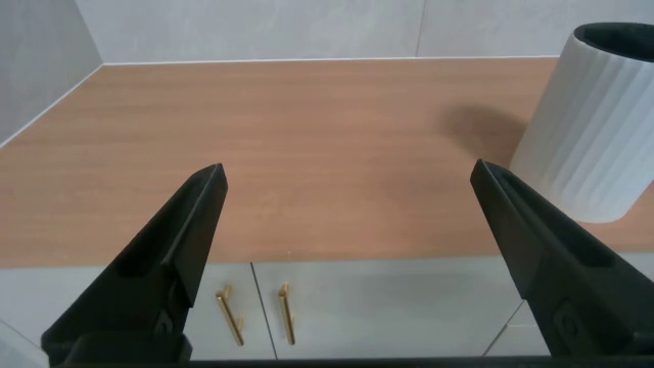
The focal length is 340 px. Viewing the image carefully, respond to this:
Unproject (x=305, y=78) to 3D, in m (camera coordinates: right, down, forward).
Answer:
(-0.043, -0.239, 0.724)

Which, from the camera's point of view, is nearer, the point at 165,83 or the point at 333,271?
the point at 333,271

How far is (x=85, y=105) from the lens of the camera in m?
0.633

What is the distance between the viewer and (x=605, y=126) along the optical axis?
333 millimetres

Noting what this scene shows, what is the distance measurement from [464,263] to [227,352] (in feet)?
1.412

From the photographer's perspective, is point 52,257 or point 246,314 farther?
point 246,314

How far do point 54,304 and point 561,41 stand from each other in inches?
43.89

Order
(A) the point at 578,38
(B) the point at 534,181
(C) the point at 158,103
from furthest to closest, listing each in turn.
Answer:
(C) the point at 158,103, (B) the point at 534,181, (A) the point at 578,38

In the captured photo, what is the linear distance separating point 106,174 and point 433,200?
462mm

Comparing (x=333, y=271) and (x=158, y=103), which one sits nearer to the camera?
(x=333, y=271)

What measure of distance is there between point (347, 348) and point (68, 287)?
0.431 m

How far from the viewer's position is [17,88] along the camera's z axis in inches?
22.68

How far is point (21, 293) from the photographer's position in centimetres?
39.3

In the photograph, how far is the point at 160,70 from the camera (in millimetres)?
757

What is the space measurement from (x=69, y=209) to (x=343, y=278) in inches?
14.32

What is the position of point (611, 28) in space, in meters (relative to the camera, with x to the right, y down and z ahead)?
(0.325, -0.181, 0.371)

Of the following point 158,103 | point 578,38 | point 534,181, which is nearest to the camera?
point 578,38

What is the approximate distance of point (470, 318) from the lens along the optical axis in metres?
0.523

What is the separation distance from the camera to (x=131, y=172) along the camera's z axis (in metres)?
0.482

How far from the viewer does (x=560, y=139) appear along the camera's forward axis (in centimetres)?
37.2

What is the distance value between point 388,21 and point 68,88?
70.0 centimetres

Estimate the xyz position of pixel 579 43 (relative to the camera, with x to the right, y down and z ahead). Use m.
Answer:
(0.261, -0.148, 0.335)

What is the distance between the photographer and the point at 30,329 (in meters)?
0.461
